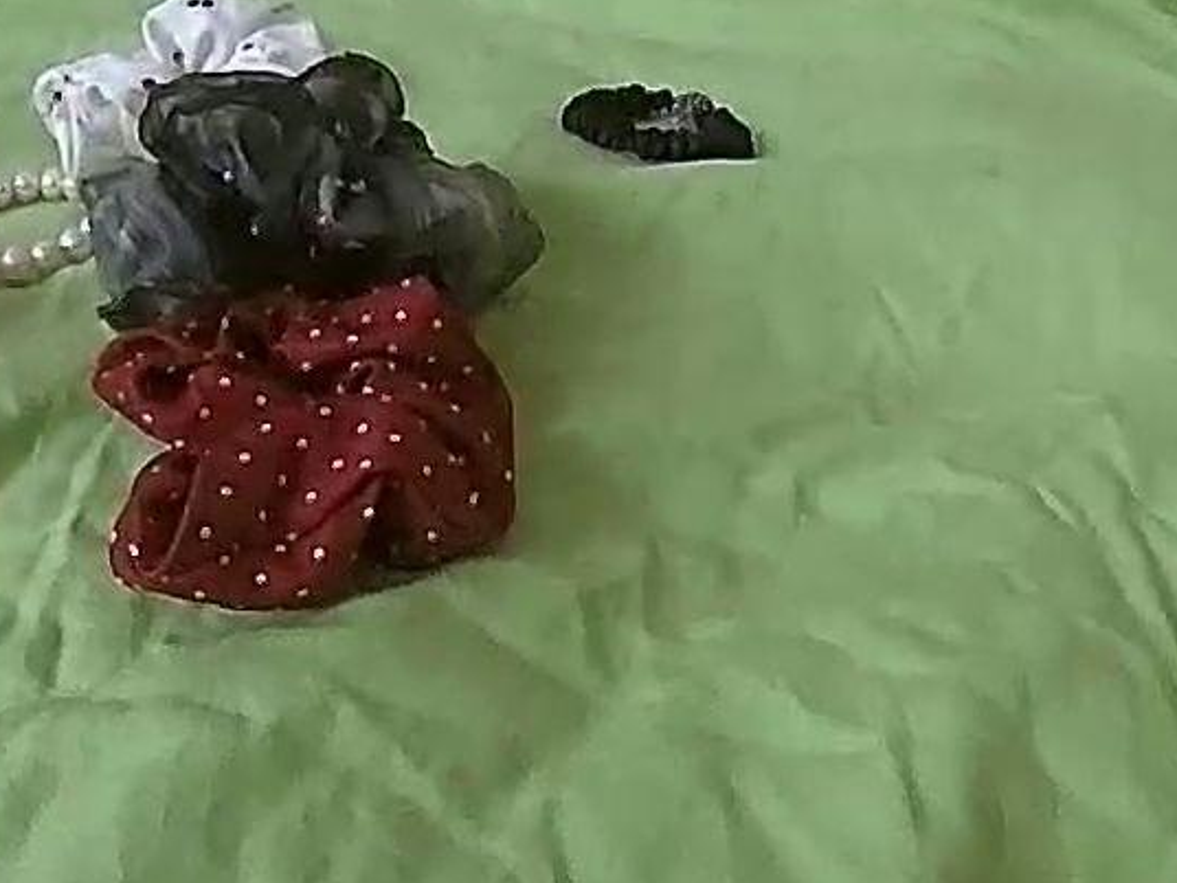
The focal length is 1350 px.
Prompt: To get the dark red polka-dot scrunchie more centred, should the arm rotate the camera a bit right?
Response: no

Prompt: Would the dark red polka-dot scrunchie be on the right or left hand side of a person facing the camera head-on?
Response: right

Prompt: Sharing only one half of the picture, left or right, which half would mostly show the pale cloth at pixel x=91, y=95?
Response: left

